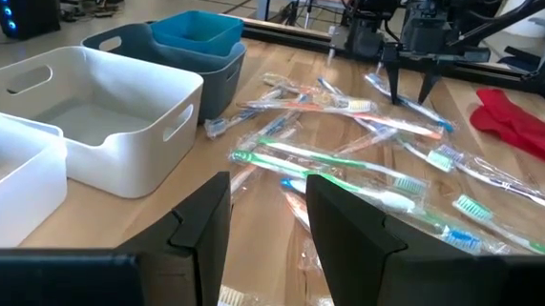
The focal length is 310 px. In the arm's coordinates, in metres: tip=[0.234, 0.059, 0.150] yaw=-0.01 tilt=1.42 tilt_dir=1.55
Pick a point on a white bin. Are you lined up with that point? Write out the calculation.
White bin: pixel (119, 101)
Where the gripper would land if lowered straight down: below the image
Error right in the image ≈ -0.164 m
Error up in the image ≈ 0.294 m
Image right, in the arm's axes = (cos(yaw), sin(yaw)) = (cos(-0.01), sin(-0.01)) = (1.000, -0.010)
Image up, in the arm's axes = (-sin(yaw), cos(yaw)) = (0.010, 1.000)
Move = error right × image right + error up × image up = -0.164 × (1.000, -0.010) + 0.294 × (0.010, 1.000) = (-0.161, 0.296) m
Target = tip + move = (0.234, 0.059) + (-0.161, 0.296) = (0.073, 0.355) m
Length of the move = √((-0.161)² + 0.296²) = 0.337 m
Lined up (within 0.02 m)? 0.337 ≥ 0.02, so no
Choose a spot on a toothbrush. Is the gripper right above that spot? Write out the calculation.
Toothbrush: pixel (471, 208)
Where the gripper would land if lowered straight down: below the image
Error right in the image ≈ 0.236 m
Error up in the image ≈ 0.154 m
Image right, in the arm's axes = (cos(yaw), sin(yaw)) = (cos(-0.01), sin(-0.01)) = (1.000, -0.010)
Image up, in the arm's axes = (-sin(yaw), cos(yaw)) = (0.010, 1.000)
Move = error right × image right + error up × image up = 0.236 × (1.000, -0.010) + 0.154 × (0.010, 1.000) = (0.238, 0.152) m
Target = tip + move = (0.234, 0.059) + (0.238, 0.152) = (0.472, 0.211) m
Length of the move = √(0.238² + 0.152²) = 0.282 m
Lined up (within 0.02 m)? 0.282 ≥ 0.02, so no
